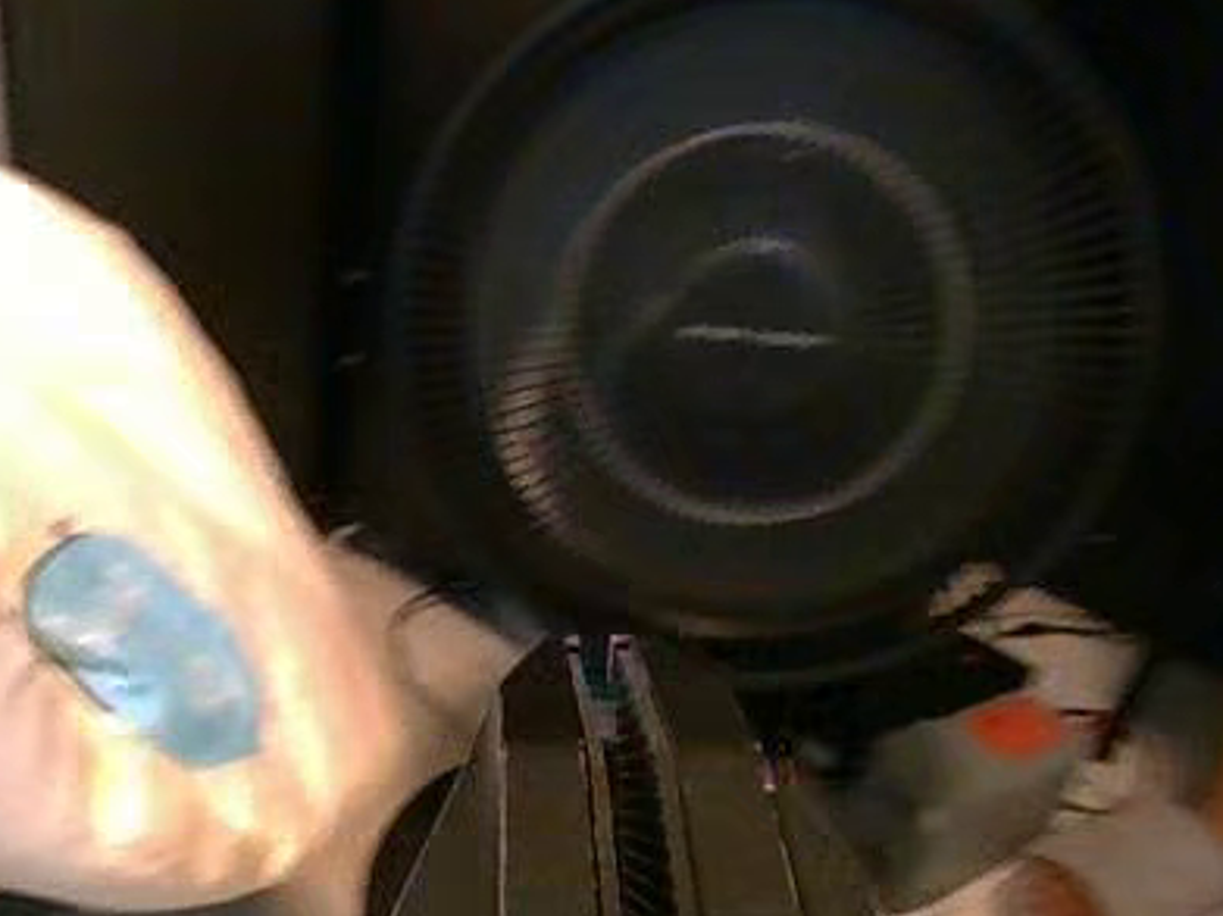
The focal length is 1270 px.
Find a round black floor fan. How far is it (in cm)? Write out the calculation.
Position in the image: (774, 254)
Endpoints: (414, 189), (1140, 414)
Span in pixels = √((1140 − 414)² + (414 − 189)²) = 760 px
Real span ≈ 35.2 cm
Depth = focal length × real span / span in pixels = 1270 × 35.2 / 760 = 58.8 cm
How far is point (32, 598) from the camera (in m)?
0.40
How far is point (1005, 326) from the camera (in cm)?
59.1
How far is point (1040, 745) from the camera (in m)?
0.94
